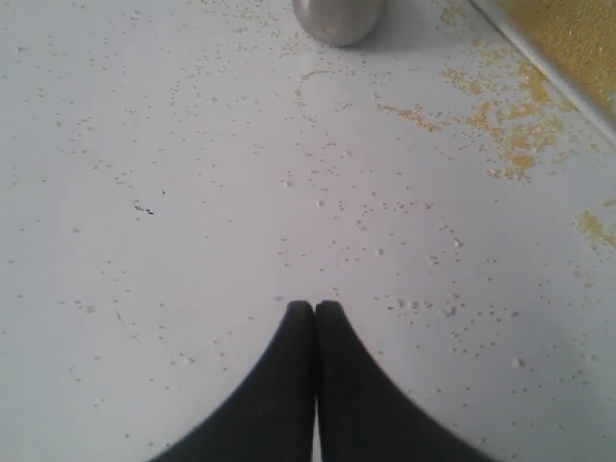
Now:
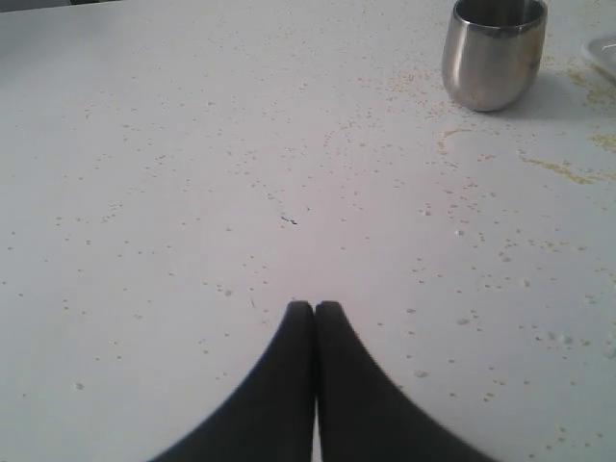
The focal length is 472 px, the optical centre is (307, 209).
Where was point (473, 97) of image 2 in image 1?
[326, 33]
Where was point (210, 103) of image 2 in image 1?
[21, 48]
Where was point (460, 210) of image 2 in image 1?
[320, 175]
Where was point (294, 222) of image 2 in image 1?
[149, 212]
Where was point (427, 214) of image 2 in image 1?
[289, 184]
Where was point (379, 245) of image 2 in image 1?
[243, 229]
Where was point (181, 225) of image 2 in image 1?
[17, 232]
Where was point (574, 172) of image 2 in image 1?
[424, 118]
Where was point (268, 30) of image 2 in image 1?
out of view
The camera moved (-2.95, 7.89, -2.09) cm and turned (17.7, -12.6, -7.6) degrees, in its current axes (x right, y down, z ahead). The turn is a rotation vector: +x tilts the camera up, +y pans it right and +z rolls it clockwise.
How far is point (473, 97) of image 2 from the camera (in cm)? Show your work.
Match in image 1: (326, 33)
Lens distortion: small
Corrected for the turn = (326, 33) rotated by (-17.7, 12.6, 7.6) degrees = (442, 194)
Shift in y = 194 − 97 = 97 px
Pixels from centre = 194 − 209 = -15 px
Depth = (focal length × move down − pixels from centre × move ahead) / shift = (472 × 7.89 − (-15) × (-2.09)) / 97 = (3724.08 − 31.35) / 97 = 3692.73 / 97 = 38.1 cm
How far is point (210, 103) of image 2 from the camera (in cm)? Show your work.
Match in image 1: (21, 48)
Lens distortion: small
Corrected for the turn = (21, 48) rotated by (-17.7, 12.6, 7.6) degrees = (171, 183)
Shift in y = 183 − 103 = 80 px
Pixels from centre = 183 − 209 = -26 px
Depth = (focal length × move down − pixels from centre × move ahead) / shift = (472 × 7.89 − (-26) × (-2.09)) / 80 = (3724.08 − 54.34) / 80 = 3669.74 / 80 = 45.9 cm
